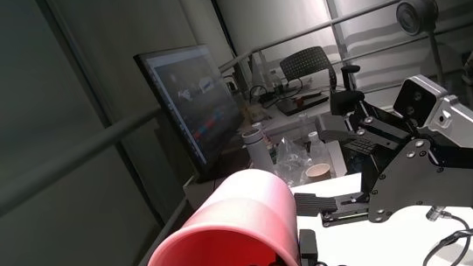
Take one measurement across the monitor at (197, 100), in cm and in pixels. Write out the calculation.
True size ≈ 37.4 cm
Edge pixels: (168, 49), (223, 146)
Apparent size = √((223 − 168)² + (146 − 49)²) = 112 px
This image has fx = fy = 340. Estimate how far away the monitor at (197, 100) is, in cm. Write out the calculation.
Depth = focal length × true size / apparent size = 340 × 37.4 / 112 = 113.5 cm
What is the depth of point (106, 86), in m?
1.32
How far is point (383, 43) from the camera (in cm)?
305.6
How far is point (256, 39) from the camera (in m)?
3.33
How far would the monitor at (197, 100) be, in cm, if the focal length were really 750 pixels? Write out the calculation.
Depth = focal length × true size / apparent size = 750 × 37.4 / 112 = 250.4 cm
